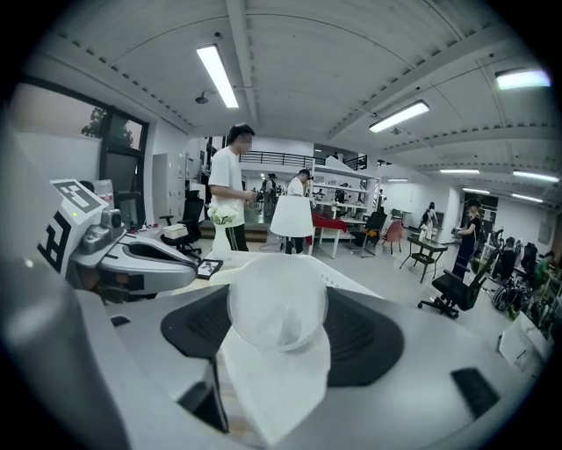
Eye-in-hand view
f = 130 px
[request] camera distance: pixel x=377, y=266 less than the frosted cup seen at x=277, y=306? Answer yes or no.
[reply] No.
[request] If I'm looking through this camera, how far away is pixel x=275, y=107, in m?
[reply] 2.138 m.
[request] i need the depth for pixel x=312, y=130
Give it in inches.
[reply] 118.1 in.
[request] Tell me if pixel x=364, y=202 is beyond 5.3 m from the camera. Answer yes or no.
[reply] No.
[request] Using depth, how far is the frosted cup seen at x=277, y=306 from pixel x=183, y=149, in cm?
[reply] 418.6 cm.
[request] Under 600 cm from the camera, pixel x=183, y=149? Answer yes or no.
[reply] Yes.
